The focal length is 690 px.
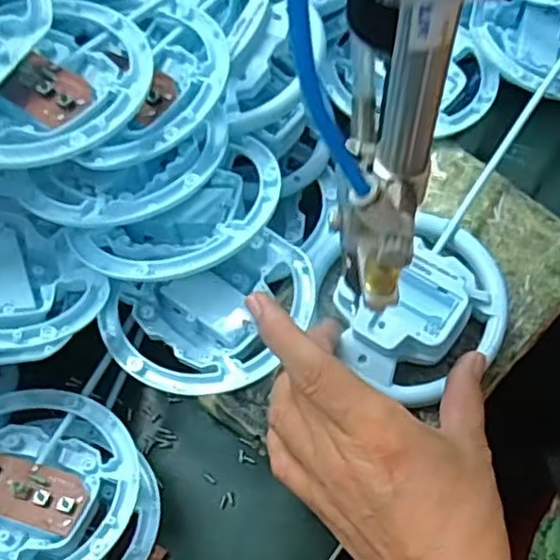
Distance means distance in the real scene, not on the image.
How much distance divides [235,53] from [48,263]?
0.456ft

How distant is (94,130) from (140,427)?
0.501 ft

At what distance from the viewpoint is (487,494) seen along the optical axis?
0.894 ft

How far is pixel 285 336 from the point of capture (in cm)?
29.0

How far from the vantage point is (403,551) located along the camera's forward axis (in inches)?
10.43

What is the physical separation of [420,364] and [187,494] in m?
0.139

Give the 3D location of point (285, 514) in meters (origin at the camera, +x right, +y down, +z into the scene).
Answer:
(0.003, 0.122, 0.343)

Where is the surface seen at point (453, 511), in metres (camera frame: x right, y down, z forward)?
(0.070, 0.093, 0.262)

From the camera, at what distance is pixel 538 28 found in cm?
46.1

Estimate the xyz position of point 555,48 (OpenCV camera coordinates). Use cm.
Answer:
(16.9, -13.5, 45.6)

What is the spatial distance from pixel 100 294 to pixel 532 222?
23.3 centimetres

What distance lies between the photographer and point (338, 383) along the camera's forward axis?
0.277 meters

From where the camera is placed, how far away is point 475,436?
0.966ft

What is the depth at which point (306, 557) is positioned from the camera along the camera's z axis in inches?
13.03

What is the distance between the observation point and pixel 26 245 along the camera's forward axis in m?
0.358

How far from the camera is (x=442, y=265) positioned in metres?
0.352

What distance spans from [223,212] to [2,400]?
0.142m
